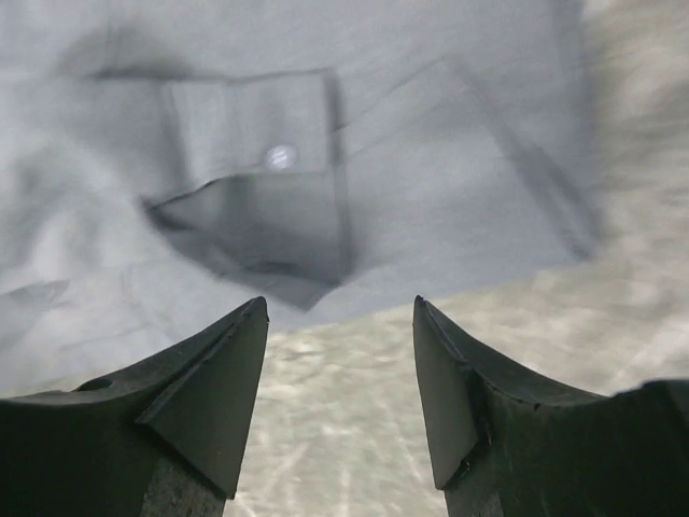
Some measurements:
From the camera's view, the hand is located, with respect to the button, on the right.
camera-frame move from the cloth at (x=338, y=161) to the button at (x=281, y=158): 3.2 cm to the left, 0.4 cm up and 1.0 cm forward
